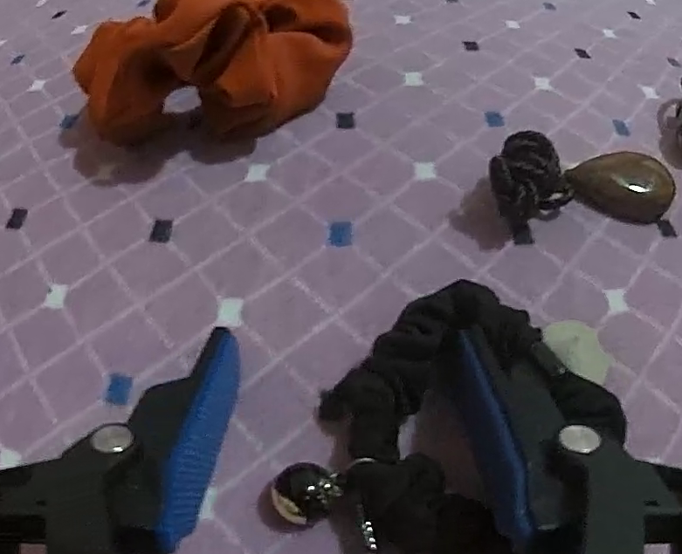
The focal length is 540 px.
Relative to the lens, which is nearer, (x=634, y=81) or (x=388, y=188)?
(x=388, y=188)

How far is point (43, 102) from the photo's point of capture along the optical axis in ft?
0.628

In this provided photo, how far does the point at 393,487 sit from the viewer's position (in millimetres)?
97

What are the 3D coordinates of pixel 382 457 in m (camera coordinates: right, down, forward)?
(0.008, 0.037, 0.107)

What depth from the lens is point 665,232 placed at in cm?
15.1

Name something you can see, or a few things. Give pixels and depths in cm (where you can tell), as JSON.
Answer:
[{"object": "brown teardrop pendant", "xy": [620, 186], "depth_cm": 15.2}, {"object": "metal bell", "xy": [306, 493], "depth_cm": 10.4}, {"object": "orange scrunchie", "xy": [211, 47]}]

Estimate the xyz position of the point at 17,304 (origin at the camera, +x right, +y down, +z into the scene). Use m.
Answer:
(-0.093, 0.011, 0.136)

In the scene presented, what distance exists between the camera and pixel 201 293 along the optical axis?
14.1 cm

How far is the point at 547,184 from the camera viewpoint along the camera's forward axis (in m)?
0.142

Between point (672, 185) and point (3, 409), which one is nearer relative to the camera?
point (3, 409)

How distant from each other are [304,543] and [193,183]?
0.111 m

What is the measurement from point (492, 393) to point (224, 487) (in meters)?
0.063

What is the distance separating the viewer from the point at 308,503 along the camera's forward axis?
104 mm

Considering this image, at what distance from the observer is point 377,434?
11.0cm

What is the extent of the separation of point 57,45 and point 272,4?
130mm

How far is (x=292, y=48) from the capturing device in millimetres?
166

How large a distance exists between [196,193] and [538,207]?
10.4 cm

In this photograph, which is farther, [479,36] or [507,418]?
[479,36]
